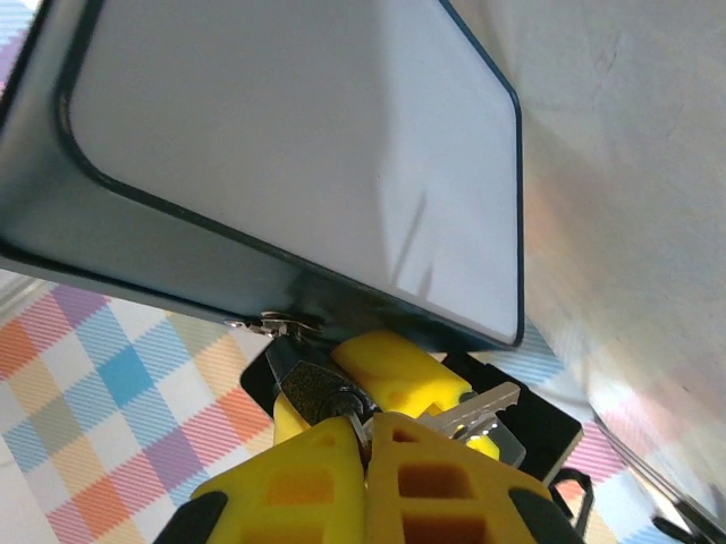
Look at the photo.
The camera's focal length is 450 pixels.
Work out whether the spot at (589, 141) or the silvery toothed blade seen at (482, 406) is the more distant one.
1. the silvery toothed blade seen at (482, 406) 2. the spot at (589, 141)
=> 2
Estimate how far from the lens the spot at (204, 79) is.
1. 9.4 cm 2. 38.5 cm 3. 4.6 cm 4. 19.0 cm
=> 1
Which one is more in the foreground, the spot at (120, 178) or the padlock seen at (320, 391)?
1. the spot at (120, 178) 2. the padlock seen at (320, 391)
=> 1
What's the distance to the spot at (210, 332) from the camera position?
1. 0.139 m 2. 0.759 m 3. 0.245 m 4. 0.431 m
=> 2
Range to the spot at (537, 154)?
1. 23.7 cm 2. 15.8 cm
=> 1
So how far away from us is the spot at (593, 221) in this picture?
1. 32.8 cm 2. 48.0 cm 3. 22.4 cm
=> 3
